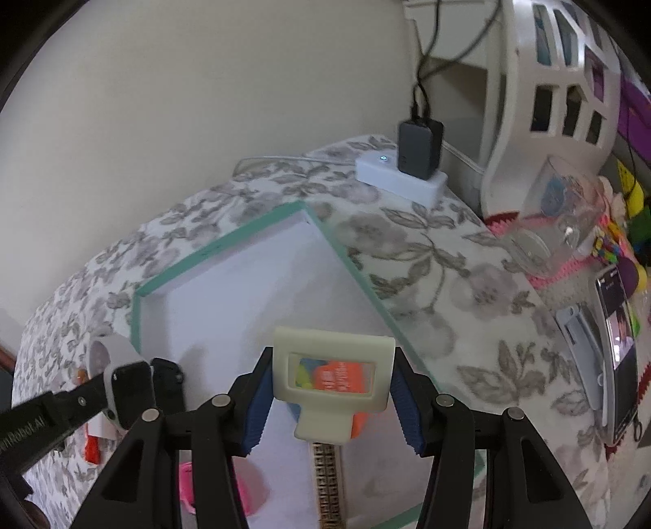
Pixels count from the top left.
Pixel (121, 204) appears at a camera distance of 35.3cm.
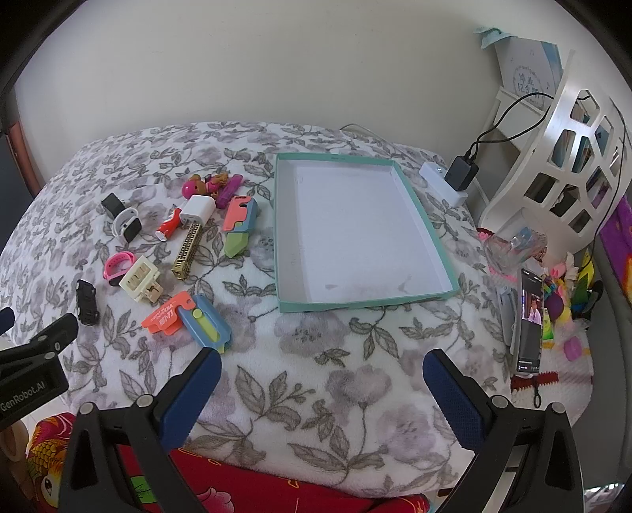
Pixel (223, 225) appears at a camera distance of 30.8cm.
